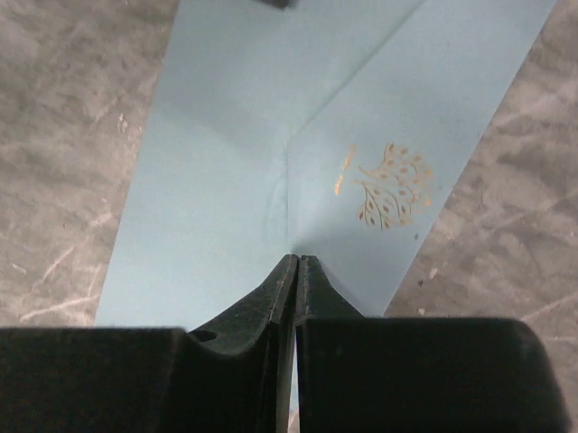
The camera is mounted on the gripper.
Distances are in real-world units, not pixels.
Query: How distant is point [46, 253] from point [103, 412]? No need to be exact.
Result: ~16 cm
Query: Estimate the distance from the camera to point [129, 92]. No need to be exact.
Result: Point [129, 92] sits about 14 cm away.
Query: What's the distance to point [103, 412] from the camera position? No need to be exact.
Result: Estimated at 3 cm.
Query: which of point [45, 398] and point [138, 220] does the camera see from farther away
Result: It's point [138, 220].
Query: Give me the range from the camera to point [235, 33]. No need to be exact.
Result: Looks like 13 cm.
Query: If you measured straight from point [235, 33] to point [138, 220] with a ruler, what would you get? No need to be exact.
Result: About 8 cm apart.
